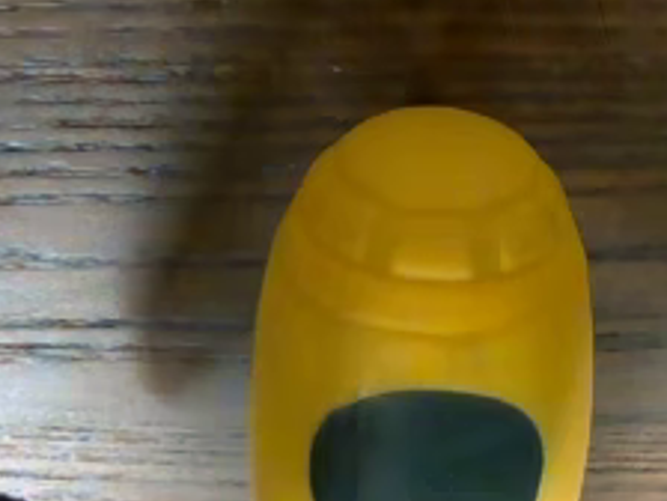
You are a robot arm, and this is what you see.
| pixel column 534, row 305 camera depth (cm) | 7.0 |
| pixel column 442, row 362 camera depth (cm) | 7.0 |
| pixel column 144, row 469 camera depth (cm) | 12.0 |
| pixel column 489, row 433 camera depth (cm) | 7.2 |
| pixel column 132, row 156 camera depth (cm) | 10.0 |
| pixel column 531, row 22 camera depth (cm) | 8.6 |
